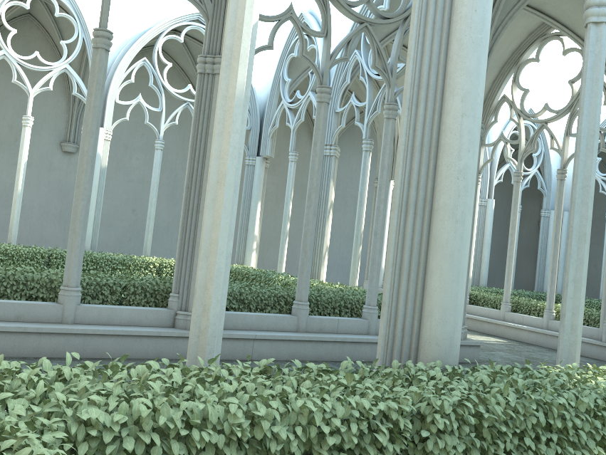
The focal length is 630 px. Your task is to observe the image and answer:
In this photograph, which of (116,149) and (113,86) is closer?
(113,86)

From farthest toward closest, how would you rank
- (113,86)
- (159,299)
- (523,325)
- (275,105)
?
1. (275,105)
2. (113,86)
3. (523,325)
4. (159,299)

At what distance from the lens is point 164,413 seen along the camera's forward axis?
8.38ft

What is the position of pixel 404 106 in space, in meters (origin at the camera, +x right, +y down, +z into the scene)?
(0.73, -0.87, 4.54)

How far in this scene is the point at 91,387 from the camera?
278cm

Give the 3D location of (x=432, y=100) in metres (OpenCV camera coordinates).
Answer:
(0.92, -0.90, 4.51)

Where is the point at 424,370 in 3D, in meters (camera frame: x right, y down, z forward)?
(0.78, 0.92, 4.11)

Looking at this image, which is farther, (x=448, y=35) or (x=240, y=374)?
(x=448, y=35)

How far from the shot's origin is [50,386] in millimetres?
2734

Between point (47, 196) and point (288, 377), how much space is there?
17820 mm

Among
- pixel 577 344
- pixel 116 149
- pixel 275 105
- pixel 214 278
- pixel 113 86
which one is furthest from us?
pixel 116 149

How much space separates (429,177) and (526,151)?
12312 millimetres

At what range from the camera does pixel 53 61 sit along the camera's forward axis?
19387 millimetres

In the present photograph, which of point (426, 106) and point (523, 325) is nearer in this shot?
point (426, 106)

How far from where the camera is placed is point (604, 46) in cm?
549

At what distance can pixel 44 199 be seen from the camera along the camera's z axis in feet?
63.6

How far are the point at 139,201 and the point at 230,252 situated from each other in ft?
58.2

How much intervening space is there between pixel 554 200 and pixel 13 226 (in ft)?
63.9

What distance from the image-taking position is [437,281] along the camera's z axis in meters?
4.37

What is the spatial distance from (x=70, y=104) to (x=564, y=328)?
1763 centimetres

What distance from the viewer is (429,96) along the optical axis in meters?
4.50

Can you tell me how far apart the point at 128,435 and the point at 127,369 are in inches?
26.3

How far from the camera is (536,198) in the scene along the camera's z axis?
30.3 meters
